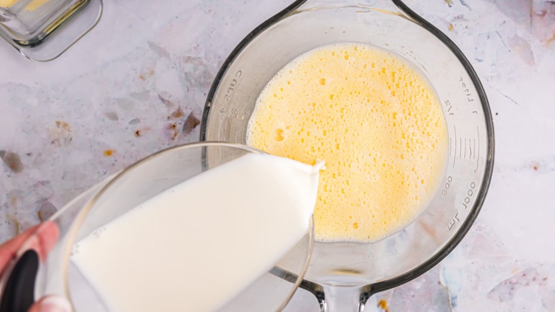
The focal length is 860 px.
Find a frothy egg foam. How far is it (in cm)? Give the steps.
Position in the image: (357, 137)
Edges: (298, 57), (416, 217)
Apparent size = √((416 - 298)² + (217 - 57)²) = 199 px
True size ≈ 12.6 cm
Depth = focal length · true size / apparent size = 860 · 12.6 / 199 = 54.5 cm
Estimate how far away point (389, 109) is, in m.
0.546
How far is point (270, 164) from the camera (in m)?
0.447
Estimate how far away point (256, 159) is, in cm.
44.4
